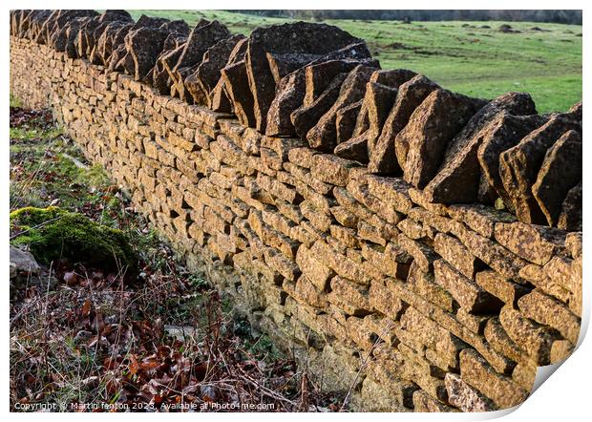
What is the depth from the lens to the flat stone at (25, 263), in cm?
514.1
